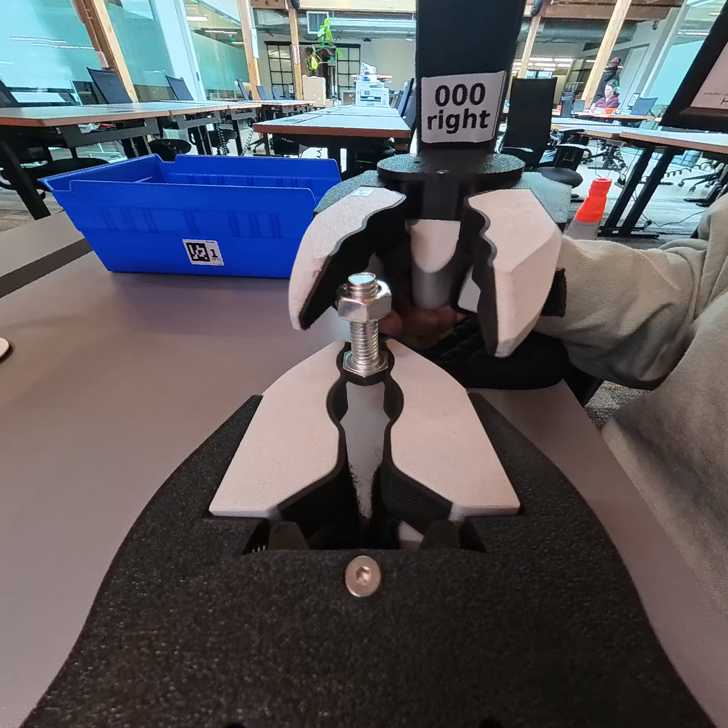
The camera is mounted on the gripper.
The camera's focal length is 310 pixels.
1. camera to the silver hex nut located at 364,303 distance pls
That's 9.0 centimetres.
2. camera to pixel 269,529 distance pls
That's 6.2 centimetres.
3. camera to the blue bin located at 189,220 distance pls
That's 33.1 centimetres.
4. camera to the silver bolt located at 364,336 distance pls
That's 10.1 centimetres.
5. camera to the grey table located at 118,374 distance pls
That's 24.4 centimetres.
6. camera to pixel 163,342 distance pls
That's 27.8 centimetres.
